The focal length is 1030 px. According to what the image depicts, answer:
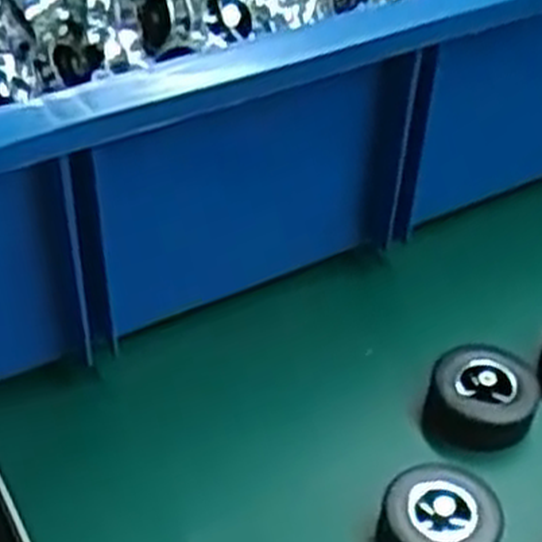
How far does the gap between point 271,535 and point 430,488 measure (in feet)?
0.18

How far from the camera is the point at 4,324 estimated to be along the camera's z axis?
35.1 centimetres

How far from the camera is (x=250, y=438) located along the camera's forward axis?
356mm

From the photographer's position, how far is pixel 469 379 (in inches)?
14.50

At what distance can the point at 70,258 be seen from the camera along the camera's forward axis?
34.1 centimetres

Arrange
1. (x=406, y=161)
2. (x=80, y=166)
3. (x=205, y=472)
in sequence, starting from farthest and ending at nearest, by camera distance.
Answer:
1. (x=406, y=161)
2. (x=205, y=472)
3. (x=80, y=166)

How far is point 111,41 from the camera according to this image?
0.37 m

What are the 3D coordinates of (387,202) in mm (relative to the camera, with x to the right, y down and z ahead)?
(47, -27, 416)

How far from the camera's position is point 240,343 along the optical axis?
0.39 metres

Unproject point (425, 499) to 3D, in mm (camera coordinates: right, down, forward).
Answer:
(49, 73, 323)

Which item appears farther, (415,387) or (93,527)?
(415,387)

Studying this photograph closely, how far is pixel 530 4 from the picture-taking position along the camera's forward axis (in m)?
0.39

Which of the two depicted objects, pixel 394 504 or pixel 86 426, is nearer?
pixel 394 504

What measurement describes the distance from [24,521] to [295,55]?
0.559 ft

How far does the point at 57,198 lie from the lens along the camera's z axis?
318 millimetres

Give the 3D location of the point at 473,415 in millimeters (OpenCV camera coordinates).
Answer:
(71, 51, 356)

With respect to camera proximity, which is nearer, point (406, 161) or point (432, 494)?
point (432, 494)

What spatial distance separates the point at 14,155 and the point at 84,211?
0.136ft

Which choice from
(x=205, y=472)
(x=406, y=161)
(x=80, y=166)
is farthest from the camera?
(x=406, y=161)

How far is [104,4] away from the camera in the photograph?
1.265 feet

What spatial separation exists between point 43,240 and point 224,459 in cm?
9.4

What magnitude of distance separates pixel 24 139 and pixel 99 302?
8.7cm

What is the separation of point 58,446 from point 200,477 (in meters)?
0.05
